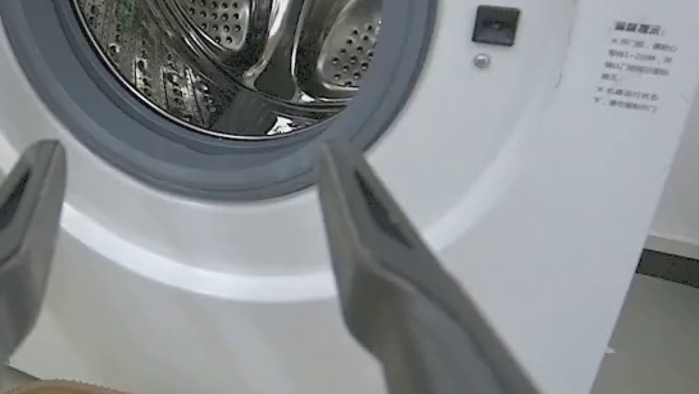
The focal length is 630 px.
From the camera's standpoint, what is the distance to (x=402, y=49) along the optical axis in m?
0.396

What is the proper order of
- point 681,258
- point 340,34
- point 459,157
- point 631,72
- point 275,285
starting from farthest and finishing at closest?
1. point 681,258
2. point 340,34
3. point 275,285
4. point 459,157
5. point 631,72

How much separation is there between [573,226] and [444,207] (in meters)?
0.074

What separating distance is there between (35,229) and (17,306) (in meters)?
0.011

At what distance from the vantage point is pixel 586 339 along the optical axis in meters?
0.455

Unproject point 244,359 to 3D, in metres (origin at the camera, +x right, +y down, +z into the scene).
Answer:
(-0.089, 0.137, 0.549)

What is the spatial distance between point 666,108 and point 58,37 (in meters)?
0.428

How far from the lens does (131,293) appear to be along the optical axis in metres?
0.546

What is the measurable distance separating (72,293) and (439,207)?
1.135 ft

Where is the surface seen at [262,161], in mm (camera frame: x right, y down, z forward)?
(-64, -27, 478)

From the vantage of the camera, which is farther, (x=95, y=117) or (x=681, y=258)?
(x=681, y=258)

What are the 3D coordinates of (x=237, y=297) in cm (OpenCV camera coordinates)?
(-8.9, 8.0, 51.6)

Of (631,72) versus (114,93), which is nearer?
(631,72)

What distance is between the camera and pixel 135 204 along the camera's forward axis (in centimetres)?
51.7

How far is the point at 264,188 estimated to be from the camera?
47.7 cm

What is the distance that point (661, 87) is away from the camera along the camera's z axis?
363mm

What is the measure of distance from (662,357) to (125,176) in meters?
0.688

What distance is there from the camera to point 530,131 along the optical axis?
399 mm

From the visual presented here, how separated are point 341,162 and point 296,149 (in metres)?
0.358

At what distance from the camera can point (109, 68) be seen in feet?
1.772

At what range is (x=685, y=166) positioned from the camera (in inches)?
35.71

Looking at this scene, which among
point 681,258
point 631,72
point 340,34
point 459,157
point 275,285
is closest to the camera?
point 631,72

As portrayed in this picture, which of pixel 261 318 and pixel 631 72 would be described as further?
pixel 261 318
